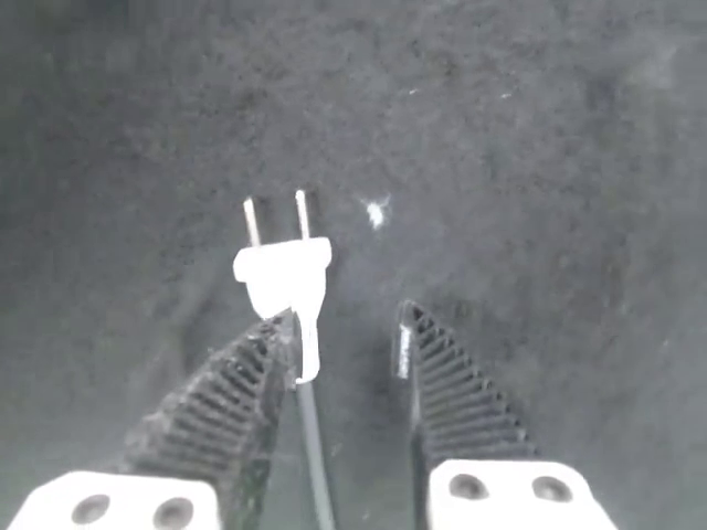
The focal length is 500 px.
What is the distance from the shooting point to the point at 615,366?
0.507 ft

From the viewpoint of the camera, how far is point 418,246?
137mm

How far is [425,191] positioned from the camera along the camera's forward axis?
0.13 metres

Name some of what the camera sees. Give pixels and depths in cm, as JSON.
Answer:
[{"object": "white two-prong plug", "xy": [284, 269], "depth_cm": 12.9}]

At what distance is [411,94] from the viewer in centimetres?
12.8

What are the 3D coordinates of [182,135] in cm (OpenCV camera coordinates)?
(-4.0, -3.0, 12.3)

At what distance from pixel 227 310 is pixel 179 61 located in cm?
6.3

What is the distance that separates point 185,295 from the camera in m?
0.13

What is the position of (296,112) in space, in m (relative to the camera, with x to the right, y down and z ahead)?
(-0.013, -0.036, 0.125)

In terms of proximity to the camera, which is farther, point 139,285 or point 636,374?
point 636,374

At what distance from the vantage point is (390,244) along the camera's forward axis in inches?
5.36

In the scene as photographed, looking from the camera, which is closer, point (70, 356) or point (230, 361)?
point (230, 361)

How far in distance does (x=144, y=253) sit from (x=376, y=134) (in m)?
0.07

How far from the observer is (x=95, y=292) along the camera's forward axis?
129mm

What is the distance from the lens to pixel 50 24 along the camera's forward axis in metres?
0.11

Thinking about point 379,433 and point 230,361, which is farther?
point 379,433

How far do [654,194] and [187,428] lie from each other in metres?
0.14
